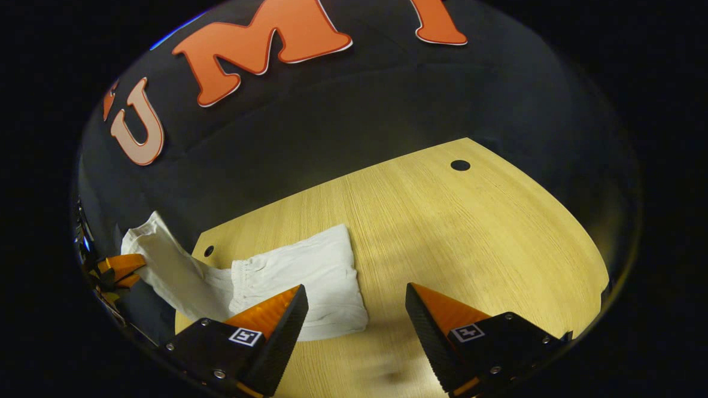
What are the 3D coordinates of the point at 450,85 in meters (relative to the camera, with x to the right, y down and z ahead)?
(0.271, -0.365, 0.398)

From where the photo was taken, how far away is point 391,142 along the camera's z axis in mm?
531

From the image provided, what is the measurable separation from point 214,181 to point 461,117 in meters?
0.800

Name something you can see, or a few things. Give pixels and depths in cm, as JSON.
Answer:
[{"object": "white trousers", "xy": [317, 270], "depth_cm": 30.7}, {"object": "wooden table", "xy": [476, 238], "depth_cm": 29.2}]

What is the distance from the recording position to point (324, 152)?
0.512 metres

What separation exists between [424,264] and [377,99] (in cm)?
42.9

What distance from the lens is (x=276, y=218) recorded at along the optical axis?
1.833 feet

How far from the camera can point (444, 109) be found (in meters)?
0.460

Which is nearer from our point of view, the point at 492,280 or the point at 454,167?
the point at 492,280

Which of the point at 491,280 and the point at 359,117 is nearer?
the point at 491,280

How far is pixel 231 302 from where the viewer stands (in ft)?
1.007

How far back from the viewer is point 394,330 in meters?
0.218

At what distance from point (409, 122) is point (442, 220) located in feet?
1.052

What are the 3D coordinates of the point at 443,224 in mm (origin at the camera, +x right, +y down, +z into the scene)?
(176, 54, 343)

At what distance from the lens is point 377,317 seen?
0.244 metres

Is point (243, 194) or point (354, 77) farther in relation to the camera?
point (243, 194)

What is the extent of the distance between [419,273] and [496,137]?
54.2 centimetres

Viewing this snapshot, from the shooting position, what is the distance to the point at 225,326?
6.0 centimetres
